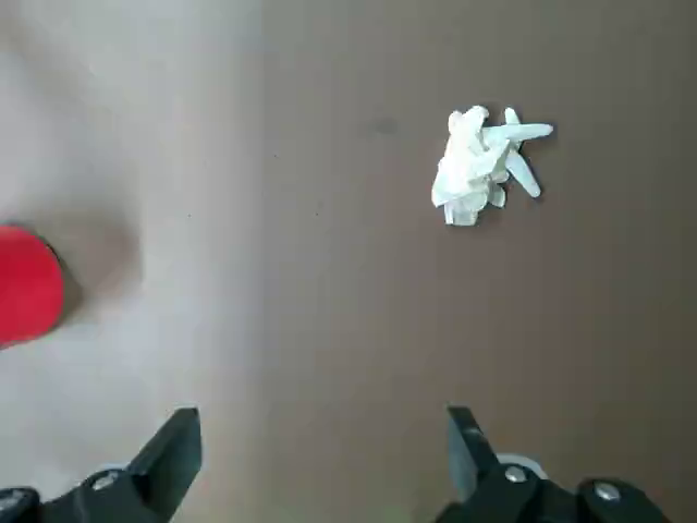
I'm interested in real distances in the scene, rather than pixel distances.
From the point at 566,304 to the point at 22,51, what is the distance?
870mm

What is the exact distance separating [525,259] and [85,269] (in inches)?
25.90

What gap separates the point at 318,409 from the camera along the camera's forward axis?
64.3 cm

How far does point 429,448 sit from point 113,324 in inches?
20.55

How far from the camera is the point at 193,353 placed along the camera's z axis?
2.121 feet

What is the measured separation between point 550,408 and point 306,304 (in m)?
0.39

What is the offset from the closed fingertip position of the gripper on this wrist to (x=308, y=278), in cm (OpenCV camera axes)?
(-5.2, -3.3, 46.6)

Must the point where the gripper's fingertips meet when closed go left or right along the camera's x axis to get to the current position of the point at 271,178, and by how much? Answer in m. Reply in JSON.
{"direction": "left", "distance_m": 0.104}

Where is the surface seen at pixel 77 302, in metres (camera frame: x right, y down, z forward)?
(-0.423, 0.061, 0.650)

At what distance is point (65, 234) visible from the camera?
639 millimetres

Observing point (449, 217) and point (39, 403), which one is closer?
point (449, 217)

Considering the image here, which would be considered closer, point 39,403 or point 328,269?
point 328,269

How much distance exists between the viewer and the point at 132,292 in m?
0.64

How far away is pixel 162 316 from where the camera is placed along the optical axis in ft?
2.11

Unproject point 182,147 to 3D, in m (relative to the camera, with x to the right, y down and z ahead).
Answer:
(-0.244, -0.169, 0.613)

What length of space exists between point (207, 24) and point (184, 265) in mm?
346

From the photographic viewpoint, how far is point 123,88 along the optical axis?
60.9 cm

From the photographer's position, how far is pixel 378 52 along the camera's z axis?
58.0 centimetres

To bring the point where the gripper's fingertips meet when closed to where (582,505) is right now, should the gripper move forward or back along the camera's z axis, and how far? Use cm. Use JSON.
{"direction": "back", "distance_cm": 6.4}

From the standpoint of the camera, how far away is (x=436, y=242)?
1.982 feet

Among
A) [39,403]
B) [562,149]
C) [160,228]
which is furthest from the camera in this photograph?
[39,403]

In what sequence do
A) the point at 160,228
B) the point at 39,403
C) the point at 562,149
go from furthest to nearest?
the point at 39,403
the point at 160,228
the point at 562,149

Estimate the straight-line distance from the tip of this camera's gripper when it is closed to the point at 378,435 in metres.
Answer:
0.53

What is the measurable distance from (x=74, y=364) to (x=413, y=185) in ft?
1.95

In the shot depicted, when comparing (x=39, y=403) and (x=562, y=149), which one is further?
(x=39, y=403)

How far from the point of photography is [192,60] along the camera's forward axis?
598 mm

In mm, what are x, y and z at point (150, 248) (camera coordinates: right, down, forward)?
(-300, -22, 633)
